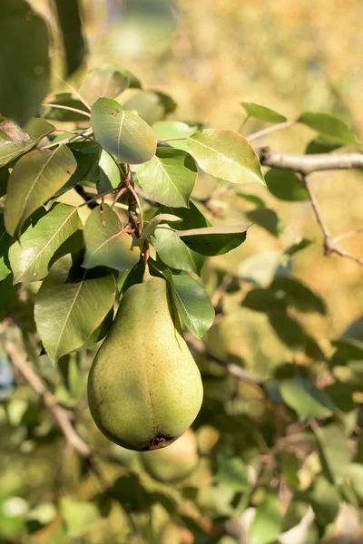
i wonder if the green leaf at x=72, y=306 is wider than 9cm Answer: no
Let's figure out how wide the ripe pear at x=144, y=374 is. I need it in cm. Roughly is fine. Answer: Approximately 7cm.
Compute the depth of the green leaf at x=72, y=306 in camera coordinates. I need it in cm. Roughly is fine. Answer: I'd estimate 60cm.
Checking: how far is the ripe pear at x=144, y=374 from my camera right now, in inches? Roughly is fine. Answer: Approximately 24in.
